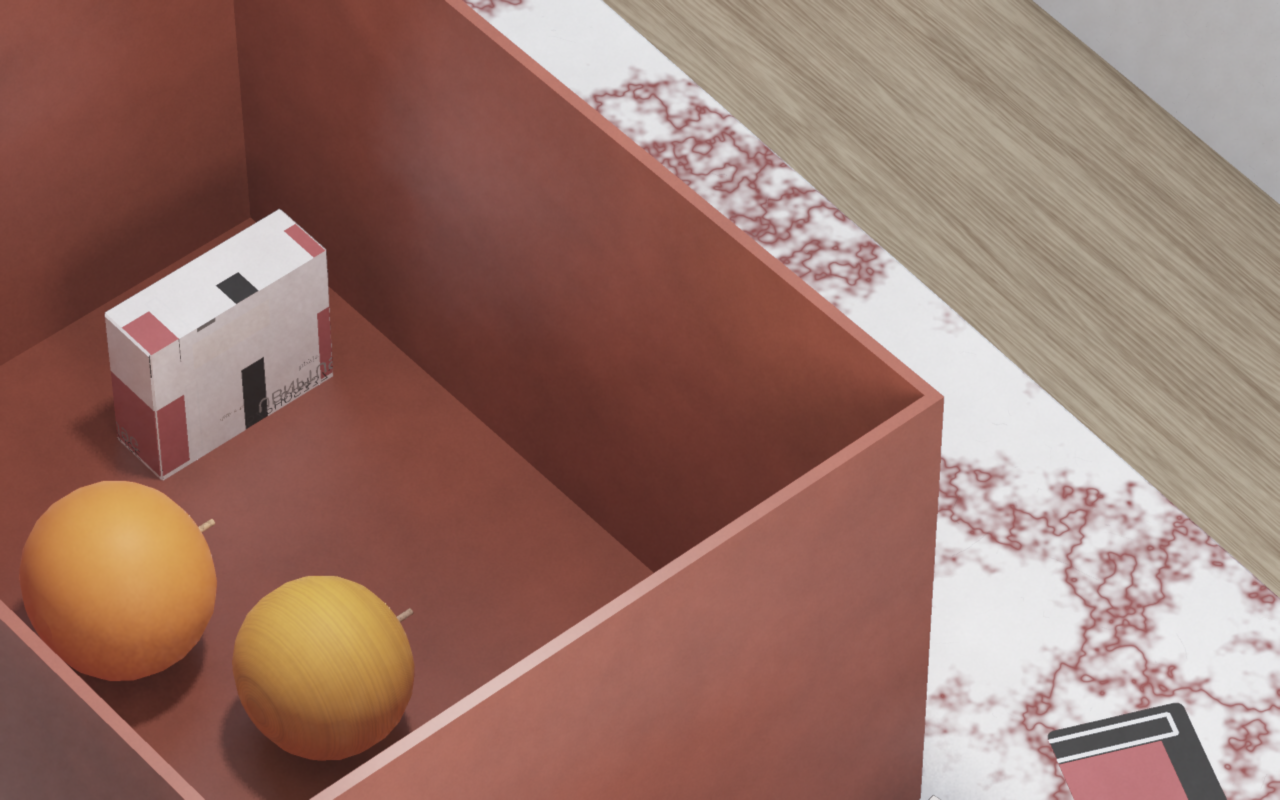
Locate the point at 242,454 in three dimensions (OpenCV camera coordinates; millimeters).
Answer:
(-155, 21, 2100)

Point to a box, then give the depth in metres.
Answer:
(220, 344), 2.064 metres

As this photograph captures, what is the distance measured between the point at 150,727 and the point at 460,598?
130 mm

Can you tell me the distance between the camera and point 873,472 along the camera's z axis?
5.983ft

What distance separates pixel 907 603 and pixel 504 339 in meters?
0.24

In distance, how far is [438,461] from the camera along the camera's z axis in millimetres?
2097

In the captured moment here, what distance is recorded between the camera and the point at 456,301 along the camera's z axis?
6.809ft

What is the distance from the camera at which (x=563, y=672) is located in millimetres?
1762

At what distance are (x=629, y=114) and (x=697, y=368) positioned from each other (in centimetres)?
30.4

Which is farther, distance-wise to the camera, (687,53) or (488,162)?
(687,53)

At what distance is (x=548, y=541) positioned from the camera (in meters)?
2.07

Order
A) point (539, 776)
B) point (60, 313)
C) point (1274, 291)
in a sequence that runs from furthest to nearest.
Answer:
point (1274, 291) > point (60, 313) > point (539, 776)

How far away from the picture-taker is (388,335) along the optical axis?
213.9cm

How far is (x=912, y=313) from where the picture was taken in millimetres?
2154

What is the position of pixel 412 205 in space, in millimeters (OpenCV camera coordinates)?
(-87, -74, 2064)

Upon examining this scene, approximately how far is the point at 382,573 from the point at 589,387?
11.2cm

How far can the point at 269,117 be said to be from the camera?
2.12 meters
